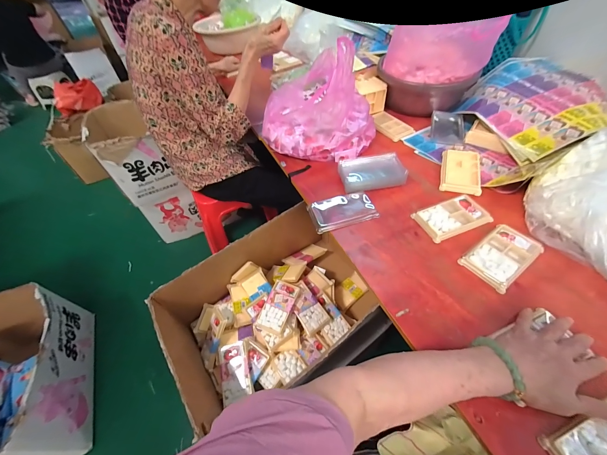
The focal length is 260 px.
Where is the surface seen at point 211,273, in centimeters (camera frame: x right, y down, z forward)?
(-24.1, 12.1, 67.8)

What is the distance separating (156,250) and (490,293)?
5.190 ft

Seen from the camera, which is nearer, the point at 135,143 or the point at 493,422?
the point at 493,422

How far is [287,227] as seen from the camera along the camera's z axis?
0.771 m

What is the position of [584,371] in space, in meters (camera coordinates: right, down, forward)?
(0.350, 0.179, 0.321)

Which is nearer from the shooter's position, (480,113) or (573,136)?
(573,136)

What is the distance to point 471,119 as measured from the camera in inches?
27.76

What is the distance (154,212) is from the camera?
1244mm

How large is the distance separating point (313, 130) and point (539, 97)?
570 mm

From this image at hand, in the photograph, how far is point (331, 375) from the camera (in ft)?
0.869

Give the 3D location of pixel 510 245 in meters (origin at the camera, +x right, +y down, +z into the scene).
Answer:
(0.374, 0.032, 0.465)

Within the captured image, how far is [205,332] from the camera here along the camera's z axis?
697 millimetres

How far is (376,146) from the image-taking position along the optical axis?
716mm

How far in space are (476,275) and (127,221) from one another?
68.79 inches

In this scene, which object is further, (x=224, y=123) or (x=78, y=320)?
(x=78, y=320)

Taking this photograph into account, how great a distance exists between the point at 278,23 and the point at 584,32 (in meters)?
0.857

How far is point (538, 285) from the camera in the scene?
0.425 meters

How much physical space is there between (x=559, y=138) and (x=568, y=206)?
0.212 metres

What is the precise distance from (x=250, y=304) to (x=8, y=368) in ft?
3.012

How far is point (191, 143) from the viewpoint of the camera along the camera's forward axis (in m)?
0.796

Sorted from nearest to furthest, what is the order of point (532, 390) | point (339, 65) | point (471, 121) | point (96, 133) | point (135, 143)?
point (532, 390) < point (339, 65) < point (471, 121) < point (135, 143) < point (96, 133)

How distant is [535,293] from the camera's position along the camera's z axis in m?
0.417

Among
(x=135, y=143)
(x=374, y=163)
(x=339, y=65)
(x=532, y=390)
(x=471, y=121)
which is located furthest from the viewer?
(x=135, y=143)
